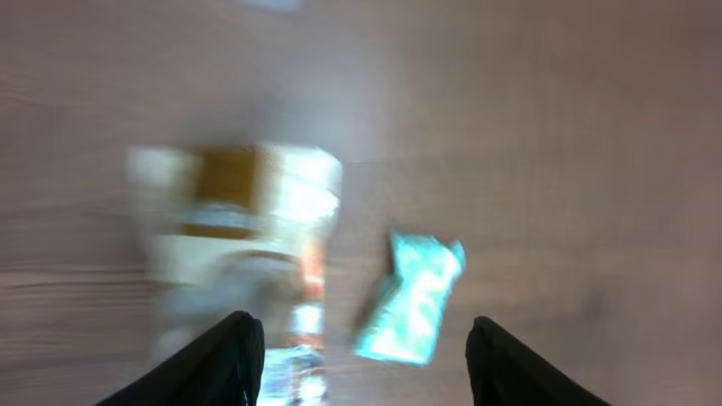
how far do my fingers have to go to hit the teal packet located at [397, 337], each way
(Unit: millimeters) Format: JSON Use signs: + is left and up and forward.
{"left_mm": -32, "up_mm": -188, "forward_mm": 180}

